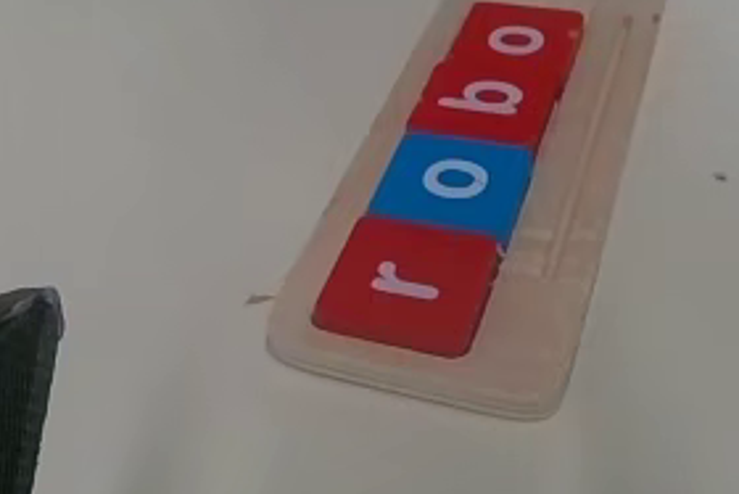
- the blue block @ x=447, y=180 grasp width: 0.036m
